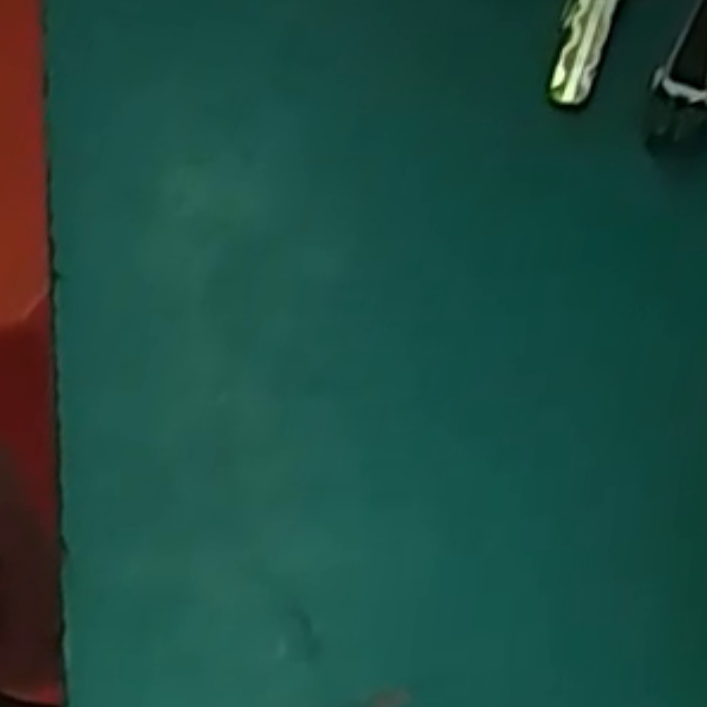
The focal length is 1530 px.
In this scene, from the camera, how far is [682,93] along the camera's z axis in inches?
11.57

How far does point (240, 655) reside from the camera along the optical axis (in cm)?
24.7

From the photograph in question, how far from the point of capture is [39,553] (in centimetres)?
100.5

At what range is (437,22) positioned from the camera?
0.353 m

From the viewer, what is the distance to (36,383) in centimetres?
60.9

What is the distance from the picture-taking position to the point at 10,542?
3.361ft

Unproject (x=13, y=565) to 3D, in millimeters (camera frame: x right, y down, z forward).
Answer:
(-230, 144, 1026)

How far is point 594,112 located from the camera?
310mm

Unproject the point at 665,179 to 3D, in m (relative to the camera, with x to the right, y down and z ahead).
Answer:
(0.061, -0.034, 0.304)

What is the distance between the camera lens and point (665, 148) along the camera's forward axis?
0.992 ft

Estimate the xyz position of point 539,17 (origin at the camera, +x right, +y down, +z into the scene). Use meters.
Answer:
(0.039, -0.071, 0.328)

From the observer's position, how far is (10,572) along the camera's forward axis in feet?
3.377
